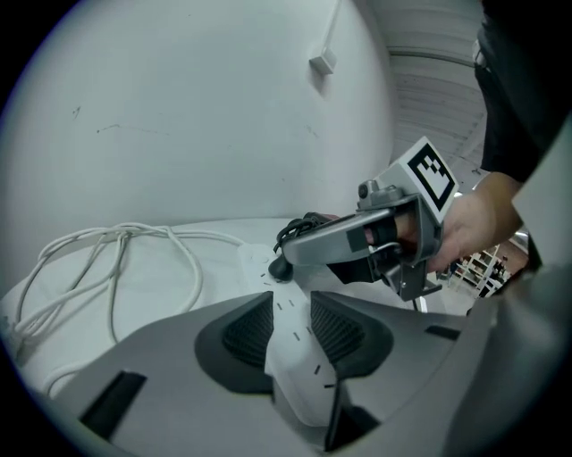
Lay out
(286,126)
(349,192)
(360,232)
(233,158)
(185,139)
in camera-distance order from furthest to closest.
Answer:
(349,192) > (286,126) > (233,158) > (185,139) > (360,232)

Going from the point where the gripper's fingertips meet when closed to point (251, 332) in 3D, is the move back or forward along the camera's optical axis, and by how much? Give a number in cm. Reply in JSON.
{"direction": "back", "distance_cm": 3.9}

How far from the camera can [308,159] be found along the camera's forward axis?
0.45 meters

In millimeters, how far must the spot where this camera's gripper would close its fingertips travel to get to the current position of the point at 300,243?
40

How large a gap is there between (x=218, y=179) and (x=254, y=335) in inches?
11.71

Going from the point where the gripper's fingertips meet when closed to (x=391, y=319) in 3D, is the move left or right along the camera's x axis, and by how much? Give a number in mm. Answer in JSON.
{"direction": "right", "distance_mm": 38}

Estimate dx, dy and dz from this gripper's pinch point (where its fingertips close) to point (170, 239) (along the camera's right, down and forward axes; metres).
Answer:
(-0.206, -0.033, 0.077)

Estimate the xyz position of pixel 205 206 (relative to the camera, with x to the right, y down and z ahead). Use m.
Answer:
(-0.184, -0.047, 0.275)

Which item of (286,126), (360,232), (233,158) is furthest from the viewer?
(286,126)

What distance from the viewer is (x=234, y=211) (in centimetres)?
33.6

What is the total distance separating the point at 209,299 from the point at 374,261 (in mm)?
200

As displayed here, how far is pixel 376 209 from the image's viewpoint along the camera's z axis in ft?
0.36

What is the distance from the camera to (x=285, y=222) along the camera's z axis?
43.3 cm

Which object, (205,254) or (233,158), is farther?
(233,158)

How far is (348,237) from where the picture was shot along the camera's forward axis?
0.10 m

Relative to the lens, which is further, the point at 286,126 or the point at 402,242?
the point at 286,126

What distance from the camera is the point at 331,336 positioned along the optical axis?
7.0 cm

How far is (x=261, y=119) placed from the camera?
273 mm

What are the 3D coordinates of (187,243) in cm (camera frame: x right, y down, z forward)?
(-17.0, 2.7, 19.9)

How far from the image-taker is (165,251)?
16.3 cm

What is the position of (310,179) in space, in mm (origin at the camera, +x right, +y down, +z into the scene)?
(91, -185, 503)

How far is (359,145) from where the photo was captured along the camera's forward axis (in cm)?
70.1

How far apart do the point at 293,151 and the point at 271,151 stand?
87 mm

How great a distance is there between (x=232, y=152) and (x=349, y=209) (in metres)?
0.95

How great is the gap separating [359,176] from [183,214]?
3.444 ft

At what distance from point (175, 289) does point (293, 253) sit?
0.469ft

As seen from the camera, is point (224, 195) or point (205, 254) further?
point (224, 195)
